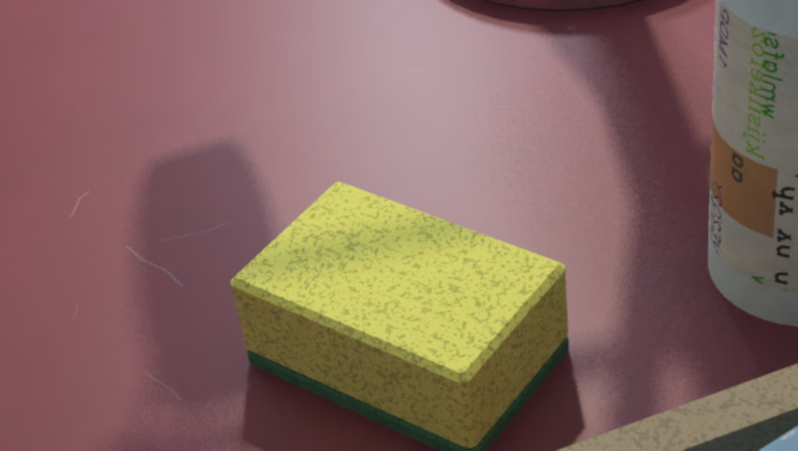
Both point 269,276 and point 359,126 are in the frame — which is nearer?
point 269,276

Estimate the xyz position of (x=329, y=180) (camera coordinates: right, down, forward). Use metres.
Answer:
(-0.026, -0.017, 0.578)

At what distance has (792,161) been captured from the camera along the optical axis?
454 mm

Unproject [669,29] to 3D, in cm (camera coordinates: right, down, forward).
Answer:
(11.0, -8.0, 63.1)

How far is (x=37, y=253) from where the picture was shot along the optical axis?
0.56 metres

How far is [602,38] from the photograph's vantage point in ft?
2.07

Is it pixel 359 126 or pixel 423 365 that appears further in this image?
pixel 359 126

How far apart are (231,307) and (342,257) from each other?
6.2 centimetres

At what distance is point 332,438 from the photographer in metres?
0.48

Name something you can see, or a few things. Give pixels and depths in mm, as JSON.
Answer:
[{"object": "sponge", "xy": [405, 318], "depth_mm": 462}]

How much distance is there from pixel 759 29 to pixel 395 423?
0.16 meters

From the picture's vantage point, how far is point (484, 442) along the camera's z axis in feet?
1.52

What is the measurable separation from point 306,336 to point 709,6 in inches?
10.19

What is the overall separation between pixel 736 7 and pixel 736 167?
5.5cm

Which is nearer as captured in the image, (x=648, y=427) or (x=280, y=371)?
(x=648, y=427)

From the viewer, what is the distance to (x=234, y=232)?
0.56m

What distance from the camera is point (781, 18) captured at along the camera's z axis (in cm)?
42.6

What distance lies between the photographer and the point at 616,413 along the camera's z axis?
475 millimetres
